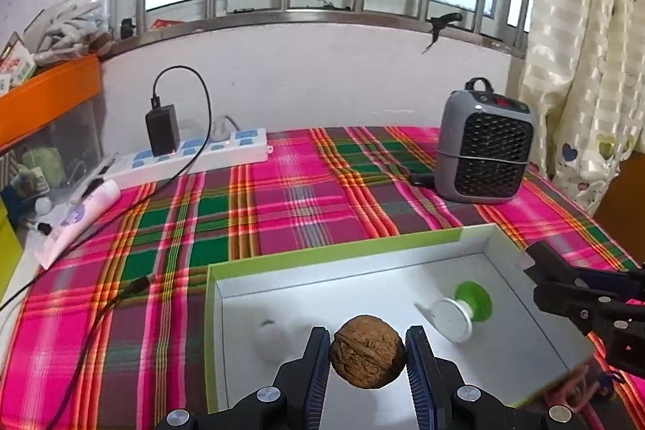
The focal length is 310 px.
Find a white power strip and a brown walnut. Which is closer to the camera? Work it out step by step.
White power strip: pixel (189, 150), depth: about 35.0 cm
Brown walnut: pixel (367, 351), depth: about 10.5 cm
Depths: 10.5 < 35.0
Answer: brown walnut
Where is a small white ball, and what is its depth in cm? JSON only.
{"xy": [273, 337], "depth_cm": 17.1}
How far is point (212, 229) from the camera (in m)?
0.27
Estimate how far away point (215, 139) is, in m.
0.37
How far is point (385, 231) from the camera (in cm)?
29.1
